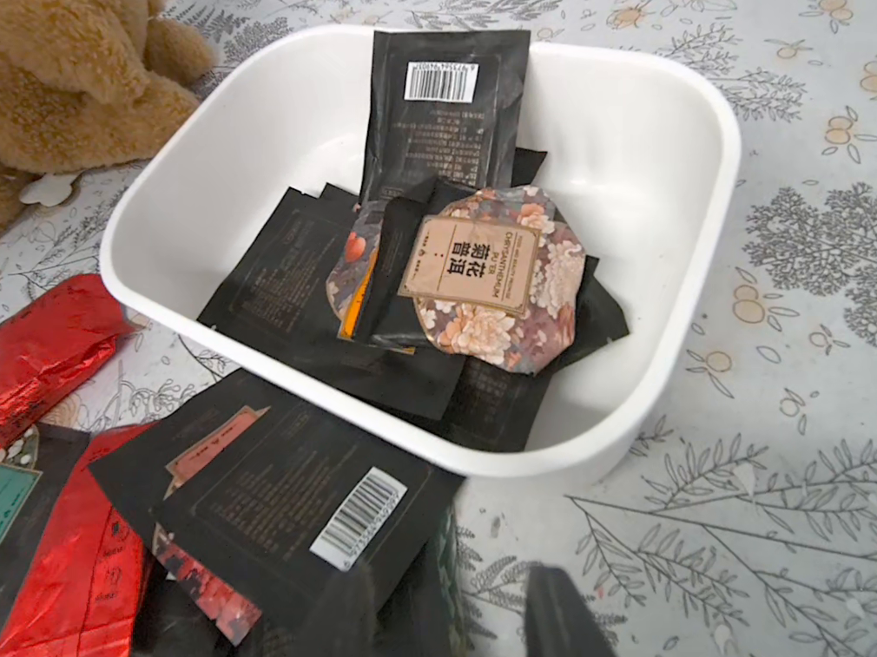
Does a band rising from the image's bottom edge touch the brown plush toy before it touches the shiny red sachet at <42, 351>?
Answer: no
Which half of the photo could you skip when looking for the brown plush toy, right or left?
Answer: right
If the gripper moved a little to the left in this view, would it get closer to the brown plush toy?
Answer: yes
